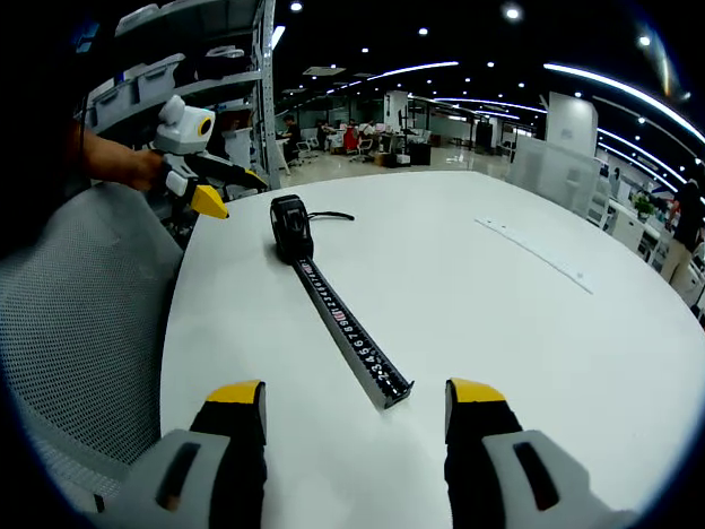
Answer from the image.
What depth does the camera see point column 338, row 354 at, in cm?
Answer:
About 20 centimeters.
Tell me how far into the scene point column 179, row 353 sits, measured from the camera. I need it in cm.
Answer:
Close to 19 centimeters.
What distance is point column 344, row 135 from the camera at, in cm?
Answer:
About 497 centimeters.
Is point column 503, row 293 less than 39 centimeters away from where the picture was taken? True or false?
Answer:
true
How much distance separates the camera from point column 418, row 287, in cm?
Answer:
About 28 centimeters from the camera.
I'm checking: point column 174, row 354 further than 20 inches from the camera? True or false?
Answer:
false
